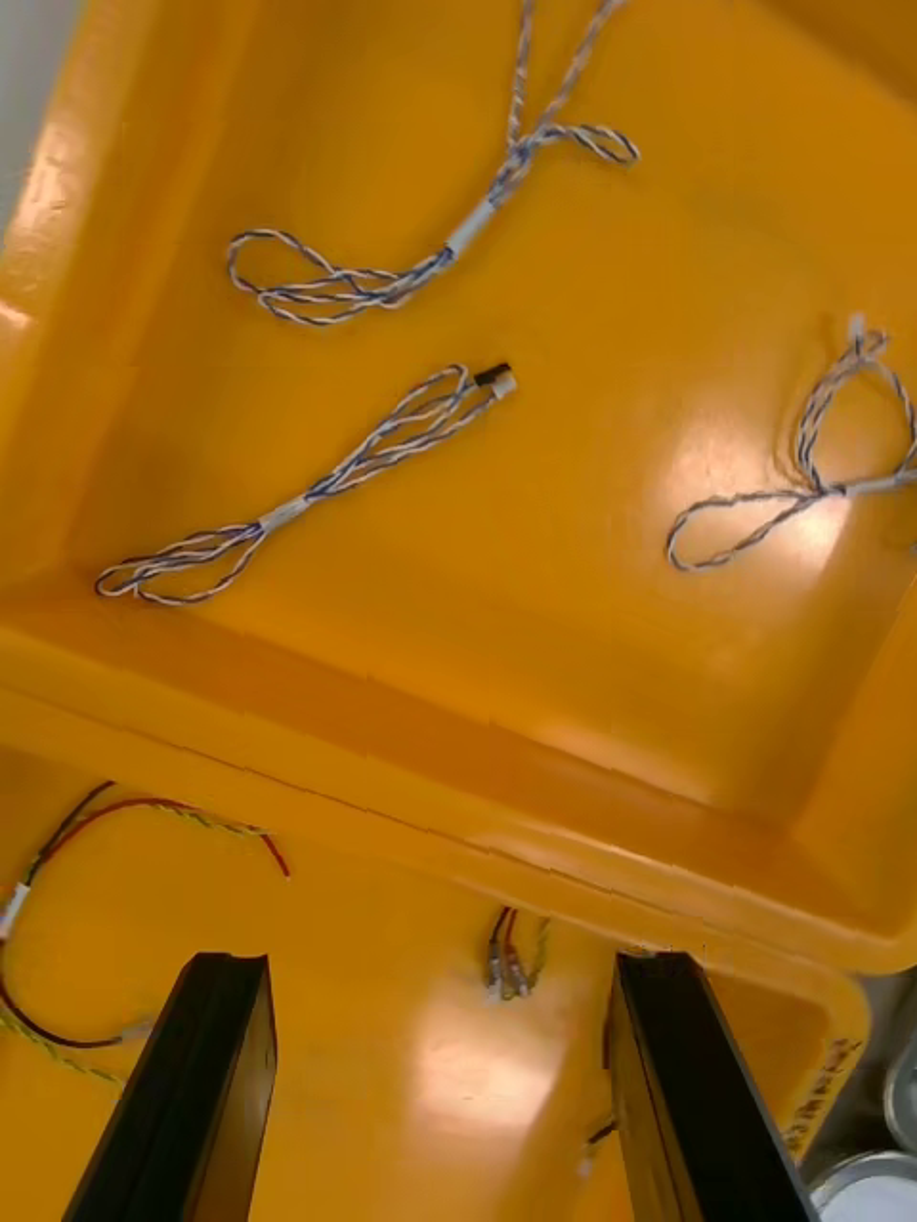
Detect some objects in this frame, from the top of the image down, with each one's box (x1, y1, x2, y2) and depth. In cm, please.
1. yellow plastic bin: [0, 0, 917, 972], 28.1 cm
2. twisted blue white cable: [227, 0, 640, 327], 24.6 cm
3. twisted blue white cable: [667, 315, 917, 573], 27.7 cm
4. twisted blue white cable: [96, 365, 516, 607], 26.0 cm
5. yellow plastic bin: [0, 748, 869, 1222], 31.2 cm
6. red black wire: [487, 905, 539, 1001], 30.5 cm

